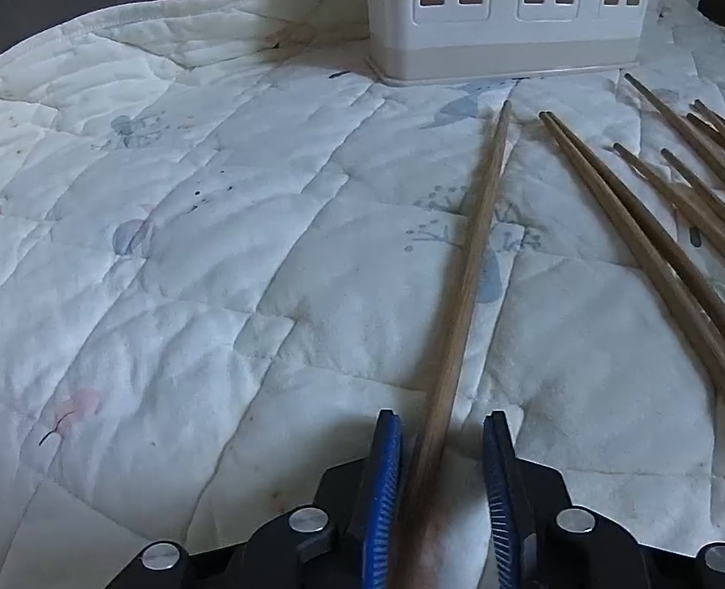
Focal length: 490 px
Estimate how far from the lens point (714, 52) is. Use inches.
12.5 in.
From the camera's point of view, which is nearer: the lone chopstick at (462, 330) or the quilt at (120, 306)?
The lone chopstick.
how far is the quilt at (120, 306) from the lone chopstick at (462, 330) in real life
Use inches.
4.9 in.
